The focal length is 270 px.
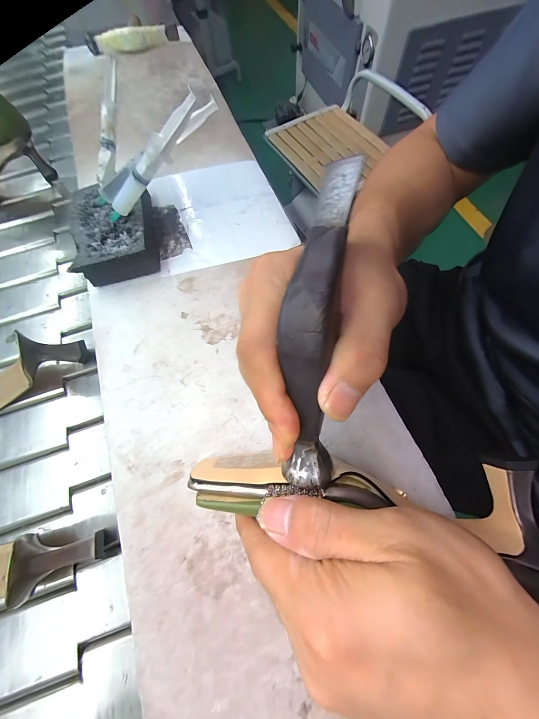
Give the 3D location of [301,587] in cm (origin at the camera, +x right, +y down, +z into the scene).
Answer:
(1.3, 9.2, 10.8)

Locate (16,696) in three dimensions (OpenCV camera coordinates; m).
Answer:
(-0.206, 0.274, 0.217)

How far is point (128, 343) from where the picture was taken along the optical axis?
0.885 ft

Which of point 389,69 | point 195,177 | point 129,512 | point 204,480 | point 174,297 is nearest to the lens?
point 204,480

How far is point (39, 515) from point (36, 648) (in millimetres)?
104

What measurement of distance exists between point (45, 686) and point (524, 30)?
633 millimetres

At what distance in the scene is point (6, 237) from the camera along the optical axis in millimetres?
428

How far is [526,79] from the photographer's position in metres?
0.197

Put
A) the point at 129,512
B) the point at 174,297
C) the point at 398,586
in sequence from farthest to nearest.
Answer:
1. the point at 174,297
2. the point at 129,512
3. the point at 398,586

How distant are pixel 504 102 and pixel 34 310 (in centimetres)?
54.6

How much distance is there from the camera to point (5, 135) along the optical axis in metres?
0.403

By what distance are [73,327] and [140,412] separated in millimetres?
193

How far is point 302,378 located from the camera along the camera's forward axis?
0.393ft

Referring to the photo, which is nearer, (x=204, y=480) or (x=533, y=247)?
(x=204, y=480)

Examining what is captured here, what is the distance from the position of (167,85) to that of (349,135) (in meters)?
0.667

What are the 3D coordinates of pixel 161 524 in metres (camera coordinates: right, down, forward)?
(-0.085, 0.129, 0.209)

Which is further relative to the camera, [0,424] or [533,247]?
[0,424]

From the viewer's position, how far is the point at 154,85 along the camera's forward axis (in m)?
0.454

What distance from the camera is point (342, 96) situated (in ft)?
3.876

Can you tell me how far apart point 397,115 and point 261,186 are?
1283 mm

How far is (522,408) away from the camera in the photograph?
0.270 metres

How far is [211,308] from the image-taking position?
0.283 metres

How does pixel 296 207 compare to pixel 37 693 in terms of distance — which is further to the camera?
pixel 296 207
